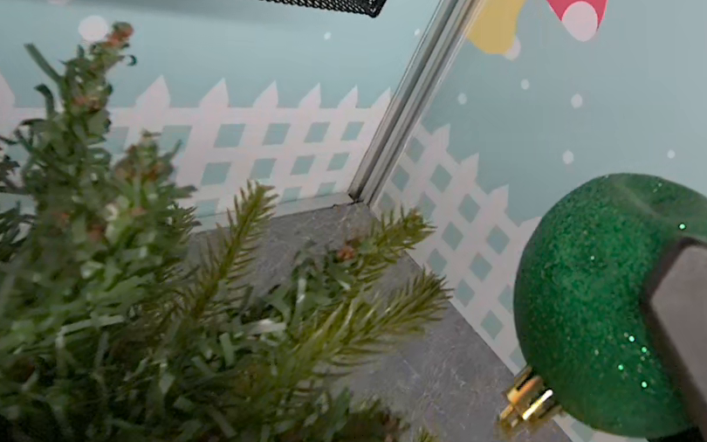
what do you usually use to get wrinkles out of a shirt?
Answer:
a clothes iron
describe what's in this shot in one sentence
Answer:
A glittery green ornament with a gold cap is at the right near a dark gripper part, with artificial evergreen branches at the left and pale blue walls printed with a white picket fence behind.
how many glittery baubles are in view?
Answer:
just one
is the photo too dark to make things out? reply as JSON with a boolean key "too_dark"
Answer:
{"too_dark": false}
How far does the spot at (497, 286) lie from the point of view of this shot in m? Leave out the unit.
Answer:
0.790
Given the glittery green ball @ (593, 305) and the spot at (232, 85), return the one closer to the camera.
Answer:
glittery green ball @ (593, 305)
